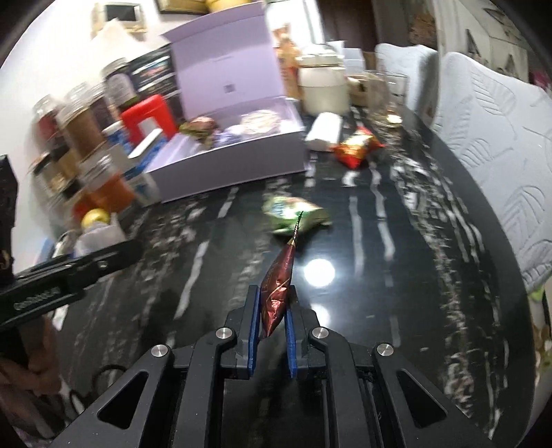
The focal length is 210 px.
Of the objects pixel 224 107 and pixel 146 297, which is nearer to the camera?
pixel 146 297

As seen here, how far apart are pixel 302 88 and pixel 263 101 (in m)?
0.088

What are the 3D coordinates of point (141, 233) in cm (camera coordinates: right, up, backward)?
(-18.6, 0.2, -26.3)

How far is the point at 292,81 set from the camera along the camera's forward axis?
14.19 inches

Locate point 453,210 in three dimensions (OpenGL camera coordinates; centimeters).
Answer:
(21.2, 2.9, -17.9)

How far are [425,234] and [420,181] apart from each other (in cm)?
9.2

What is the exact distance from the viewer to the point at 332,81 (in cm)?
31.3

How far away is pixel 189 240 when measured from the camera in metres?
0.232

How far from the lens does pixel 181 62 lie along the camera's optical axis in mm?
327

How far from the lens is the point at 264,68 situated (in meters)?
0.342

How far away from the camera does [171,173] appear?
0.861 feet

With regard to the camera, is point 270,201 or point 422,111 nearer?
point 270,201

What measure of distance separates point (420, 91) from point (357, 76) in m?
0.178

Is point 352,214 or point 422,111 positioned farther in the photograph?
point 422,111

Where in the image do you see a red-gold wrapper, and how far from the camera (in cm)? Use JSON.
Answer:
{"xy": [357, 146], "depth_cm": 24.3}

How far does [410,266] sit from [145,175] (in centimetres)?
34.6

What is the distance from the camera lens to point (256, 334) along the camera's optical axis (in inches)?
3.12

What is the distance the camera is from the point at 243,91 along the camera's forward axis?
0.369 m

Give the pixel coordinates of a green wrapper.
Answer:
(293,214)

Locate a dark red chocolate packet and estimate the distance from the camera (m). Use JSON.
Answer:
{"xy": [278, 286], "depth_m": 0.103}
